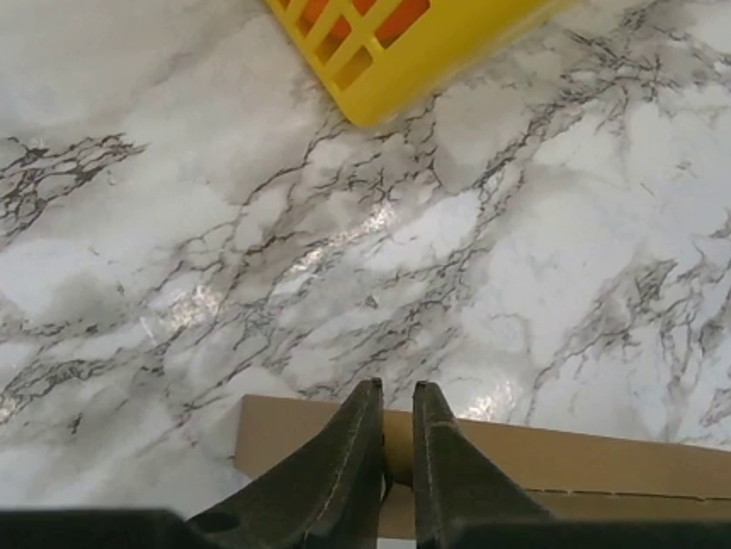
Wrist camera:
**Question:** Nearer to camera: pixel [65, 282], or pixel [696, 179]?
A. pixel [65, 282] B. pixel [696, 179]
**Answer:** A

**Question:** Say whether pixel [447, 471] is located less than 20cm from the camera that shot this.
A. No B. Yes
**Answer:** B

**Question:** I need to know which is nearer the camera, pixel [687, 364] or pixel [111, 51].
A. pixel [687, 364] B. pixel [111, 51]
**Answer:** B

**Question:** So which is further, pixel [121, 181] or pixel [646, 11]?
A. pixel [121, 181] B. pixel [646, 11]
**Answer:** B

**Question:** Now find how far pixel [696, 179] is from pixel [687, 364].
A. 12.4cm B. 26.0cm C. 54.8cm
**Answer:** A

